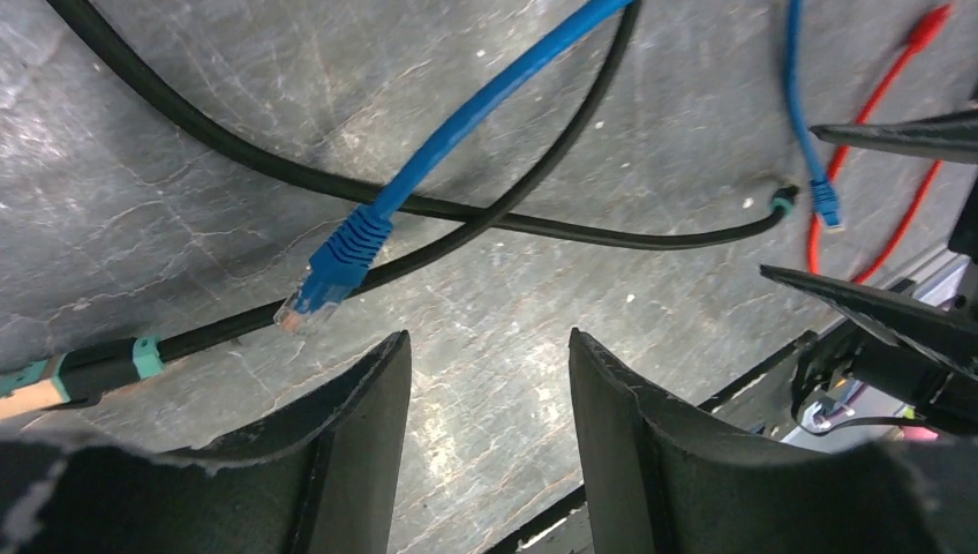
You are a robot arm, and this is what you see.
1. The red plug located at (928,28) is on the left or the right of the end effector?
right
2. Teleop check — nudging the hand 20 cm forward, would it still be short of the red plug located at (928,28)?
yes
